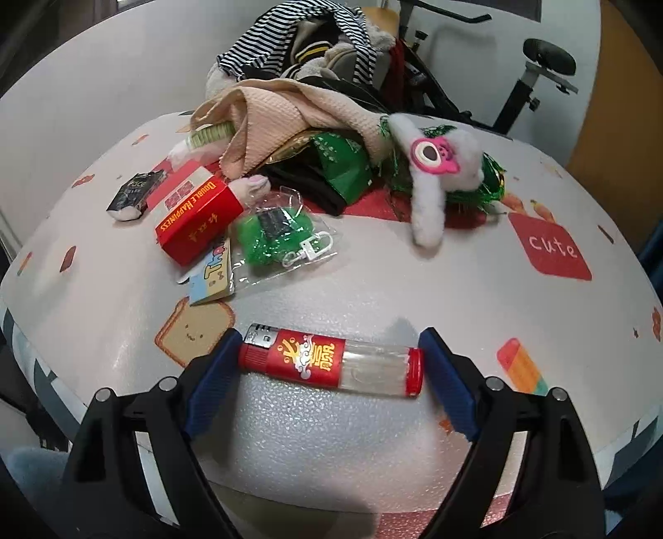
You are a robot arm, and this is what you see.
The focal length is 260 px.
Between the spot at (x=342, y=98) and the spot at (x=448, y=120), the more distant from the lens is the spot at (x=448, y=120).
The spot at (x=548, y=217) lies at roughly 20 centimetres from the camera.
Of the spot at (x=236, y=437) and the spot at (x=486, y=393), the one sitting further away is the spot at (x=236, y=437).
